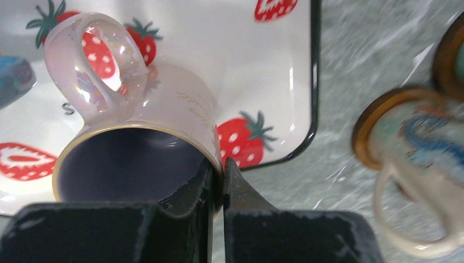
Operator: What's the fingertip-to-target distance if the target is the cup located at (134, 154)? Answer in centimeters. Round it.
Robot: 8 centimeters
